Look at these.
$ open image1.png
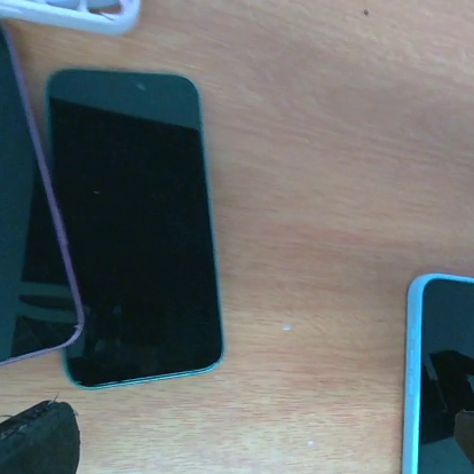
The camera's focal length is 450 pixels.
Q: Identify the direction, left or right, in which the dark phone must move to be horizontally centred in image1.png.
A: Right
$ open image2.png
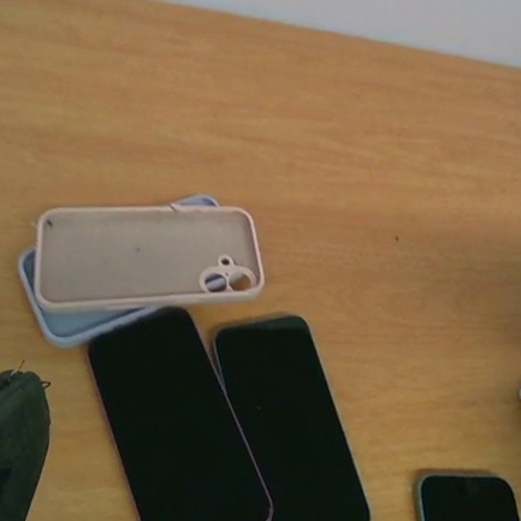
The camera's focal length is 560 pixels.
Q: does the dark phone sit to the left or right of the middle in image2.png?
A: Right
